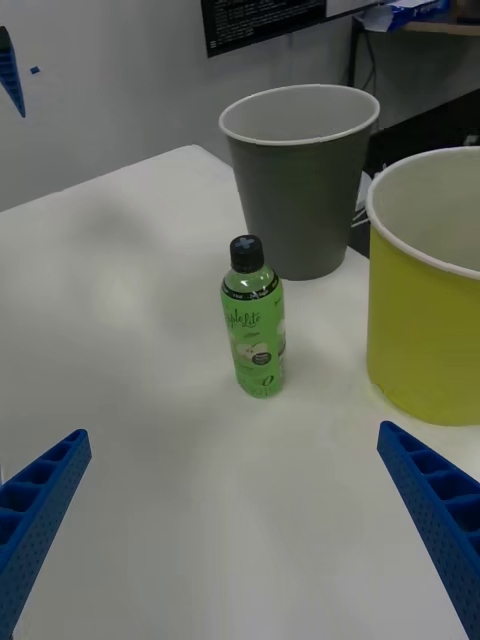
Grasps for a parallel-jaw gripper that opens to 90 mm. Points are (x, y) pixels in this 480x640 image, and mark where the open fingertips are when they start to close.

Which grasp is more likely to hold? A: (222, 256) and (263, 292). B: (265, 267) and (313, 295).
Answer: A

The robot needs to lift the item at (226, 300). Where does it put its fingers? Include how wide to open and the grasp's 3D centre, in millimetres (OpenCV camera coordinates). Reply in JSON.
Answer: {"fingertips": [[217, 288], [286, 260]], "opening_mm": 75, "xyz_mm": [16, -46, 371]}

